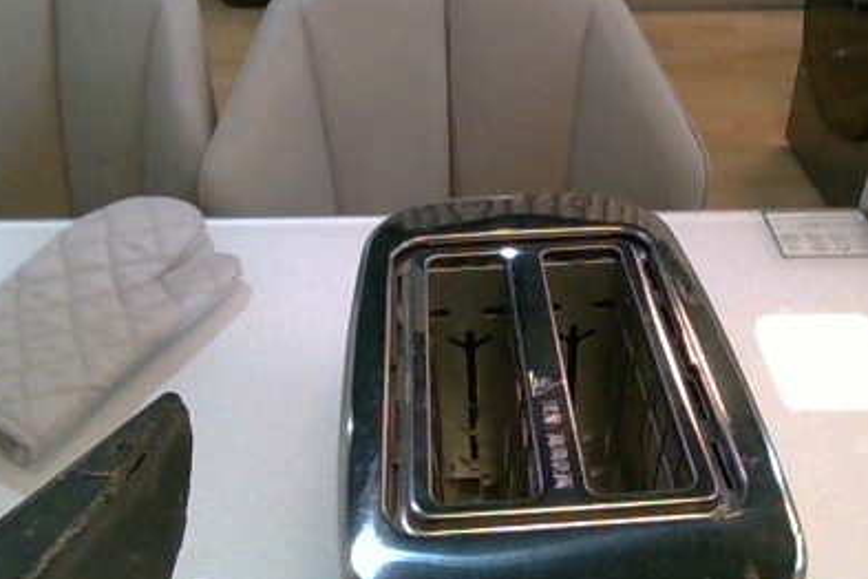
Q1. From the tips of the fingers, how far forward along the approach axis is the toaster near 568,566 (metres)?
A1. 0.11

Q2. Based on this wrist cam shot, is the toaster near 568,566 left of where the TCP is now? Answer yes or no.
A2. No.

